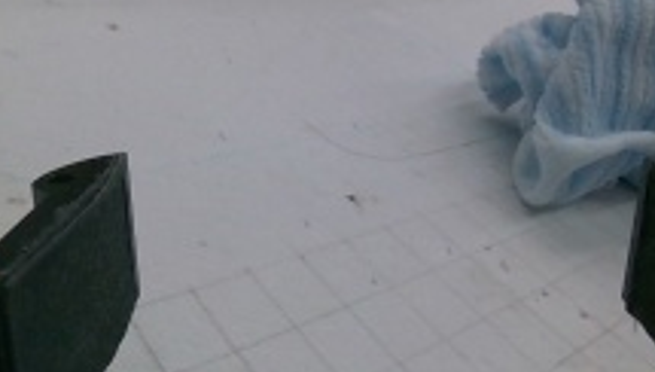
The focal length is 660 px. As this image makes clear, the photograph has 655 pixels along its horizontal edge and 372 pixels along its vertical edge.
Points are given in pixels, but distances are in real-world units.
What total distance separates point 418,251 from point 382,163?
0.06 meters

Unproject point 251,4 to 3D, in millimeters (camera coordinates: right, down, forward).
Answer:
(-46, -109, 393)

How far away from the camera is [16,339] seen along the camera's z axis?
6.2 centimetres

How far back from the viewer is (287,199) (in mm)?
234

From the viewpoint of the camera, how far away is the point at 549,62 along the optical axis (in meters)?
0.29

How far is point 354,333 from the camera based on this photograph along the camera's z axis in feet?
0.62

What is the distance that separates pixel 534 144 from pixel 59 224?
0.23m

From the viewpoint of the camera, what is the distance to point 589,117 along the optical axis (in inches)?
10.70

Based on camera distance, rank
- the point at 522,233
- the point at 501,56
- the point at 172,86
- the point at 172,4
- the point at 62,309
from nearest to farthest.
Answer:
the point at 62,309, the point at 522,233, the point at 172,86, the point at 501,56, the point at 172,4

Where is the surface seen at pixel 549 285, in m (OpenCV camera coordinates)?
(0.077, 0.034, 0.232)

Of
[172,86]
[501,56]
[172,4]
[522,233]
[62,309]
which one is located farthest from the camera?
[172,4]

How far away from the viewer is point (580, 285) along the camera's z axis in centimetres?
23.7

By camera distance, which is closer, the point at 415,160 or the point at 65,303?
the point at 65,303

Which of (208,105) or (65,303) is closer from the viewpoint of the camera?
(65,303)

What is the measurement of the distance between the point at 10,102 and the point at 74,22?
0.08 m

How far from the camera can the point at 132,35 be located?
12.32 inches

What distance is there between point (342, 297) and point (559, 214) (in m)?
0.12

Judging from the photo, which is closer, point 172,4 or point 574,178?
point 574,178

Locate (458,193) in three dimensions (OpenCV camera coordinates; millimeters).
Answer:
(53, 3, 270)

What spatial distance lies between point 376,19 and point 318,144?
0.609ft

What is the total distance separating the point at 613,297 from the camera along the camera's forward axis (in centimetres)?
23.6

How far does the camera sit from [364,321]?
194 millimetres

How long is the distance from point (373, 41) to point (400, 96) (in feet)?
0.23
